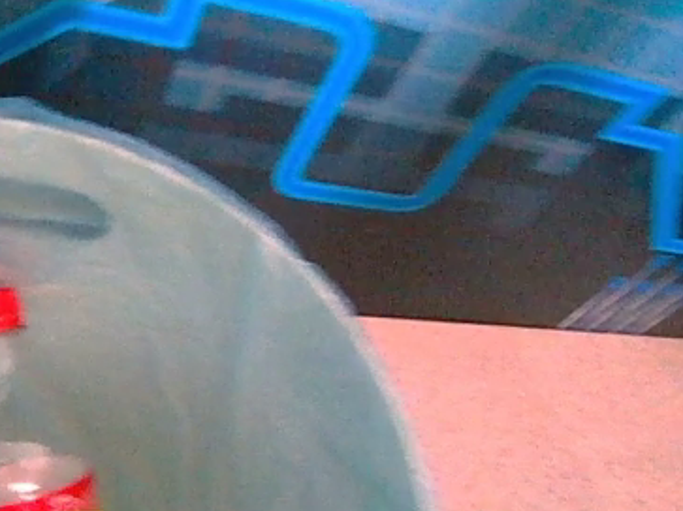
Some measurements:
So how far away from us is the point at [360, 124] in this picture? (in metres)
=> 0.475 metres.
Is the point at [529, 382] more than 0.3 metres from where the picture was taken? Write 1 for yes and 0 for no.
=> 1
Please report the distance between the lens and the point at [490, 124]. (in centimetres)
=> 50.3 centimetres.
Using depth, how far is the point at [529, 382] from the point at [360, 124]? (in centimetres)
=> ~36.2 centimetres
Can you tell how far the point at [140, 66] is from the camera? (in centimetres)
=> It's 39.8 centimetres away.
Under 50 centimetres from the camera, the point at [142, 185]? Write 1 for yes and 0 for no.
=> 1
